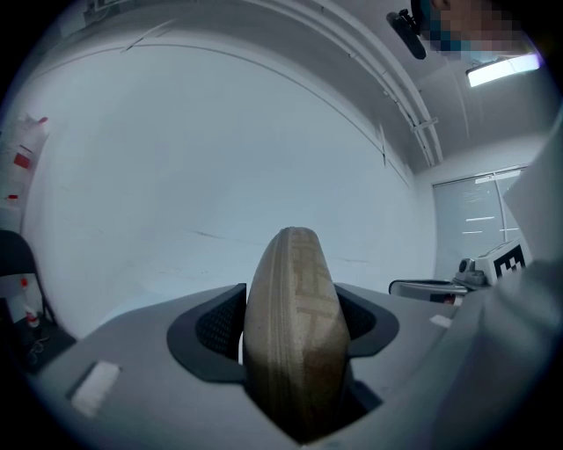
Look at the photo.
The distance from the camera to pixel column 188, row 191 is 15.7in.
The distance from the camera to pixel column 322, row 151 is 26.8in.
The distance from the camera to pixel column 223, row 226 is 17.6in.
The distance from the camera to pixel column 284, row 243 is 4.2in.
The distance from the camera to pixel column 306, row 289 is 3.0in.
